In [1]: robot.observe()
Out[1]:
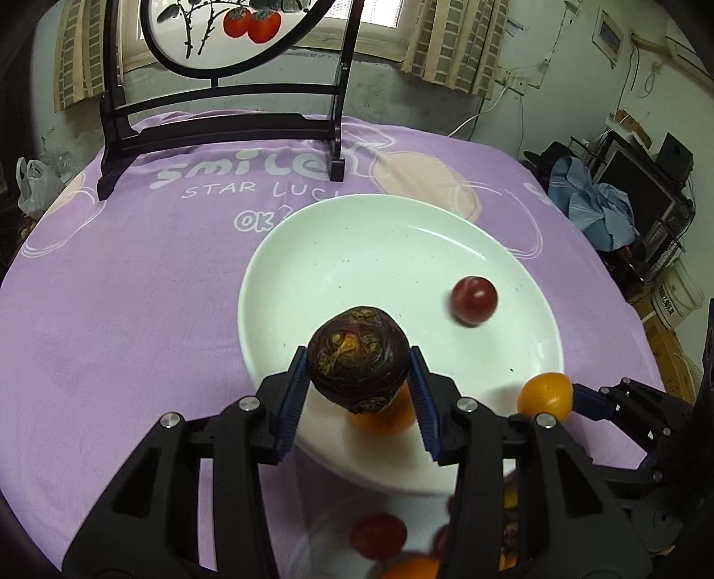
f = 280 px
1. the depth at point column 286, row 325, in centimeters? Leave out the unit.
17.8
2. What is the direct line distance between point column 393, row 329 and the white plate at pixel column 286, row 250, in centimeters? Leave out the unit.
12.1
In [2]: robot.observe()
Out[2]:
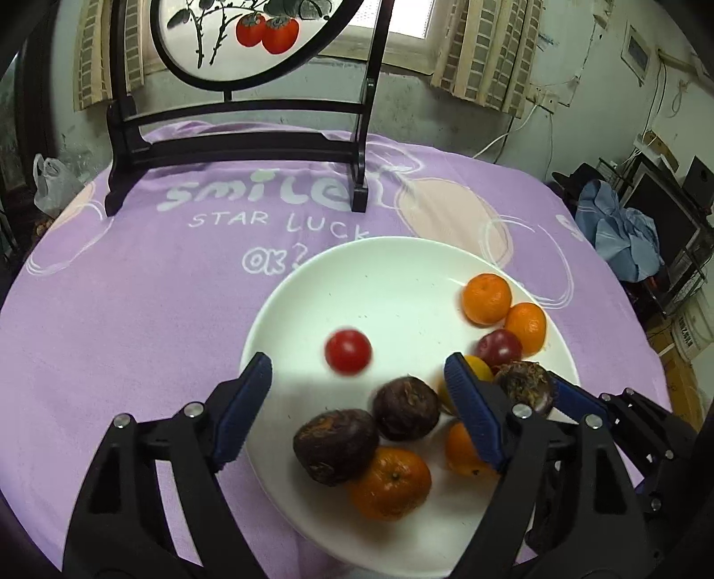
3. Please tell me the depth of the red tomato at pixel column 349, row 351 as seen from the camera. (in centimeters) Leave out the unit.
16.8
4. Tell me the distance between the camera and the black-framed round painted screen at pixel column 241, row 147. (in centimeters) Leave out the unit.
29.9
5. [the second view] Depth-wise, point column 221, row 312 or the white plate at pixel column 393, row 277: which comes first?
point column 221, row 312
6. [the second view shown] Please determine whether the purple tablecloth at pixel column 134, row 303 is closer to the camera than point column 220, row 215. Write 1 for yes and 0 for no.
1
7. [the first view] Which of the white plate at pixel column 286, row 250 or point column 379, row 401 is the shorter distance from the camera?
point column 379, row 401
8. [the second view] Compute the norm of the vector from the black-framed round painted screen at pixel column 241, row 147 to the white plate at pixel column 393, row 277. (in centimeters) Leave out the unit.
25.5
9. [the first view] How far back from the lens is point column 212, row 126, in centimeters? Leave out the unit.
29.6
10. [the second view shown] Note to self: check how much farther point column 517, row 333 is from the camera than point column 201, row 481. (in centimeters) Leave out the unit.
14.0
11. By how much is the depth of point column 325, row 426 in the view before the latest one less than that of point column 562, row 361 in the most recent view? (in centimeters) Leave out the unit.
4.7
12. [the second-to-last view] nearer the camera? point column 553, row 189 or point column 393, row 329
point column 393, row 329
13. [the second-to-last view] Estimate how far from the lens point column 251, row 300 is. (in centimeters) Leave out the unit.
16.0
